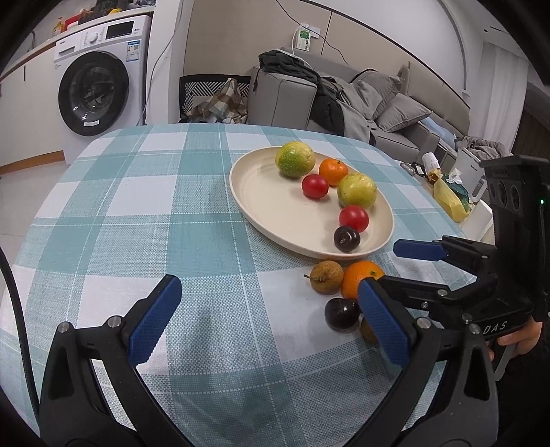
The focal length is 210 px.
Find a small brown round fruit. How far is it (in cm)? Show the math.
Position in the image: (325, 276)
Edges: (314, 289), (340, 265)
Apparent span = sqrt((340 - 314)**2 + (289 - 265)**2) = 35 px
Actual span ~ 2.7 cm
Distance = focal length * actual span / apparent span = 210 * 2.7 / 35 = 16.2 cm
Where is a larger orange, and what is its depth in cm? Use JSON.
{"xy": [360, 270], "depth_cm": 14.8}
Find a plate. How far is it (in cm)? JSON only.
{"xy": [270, 199], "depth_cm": 23.5}
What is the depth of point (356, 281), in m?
0.14
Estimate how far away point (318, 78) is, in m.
0.85
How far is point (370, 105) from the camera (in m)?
1.10
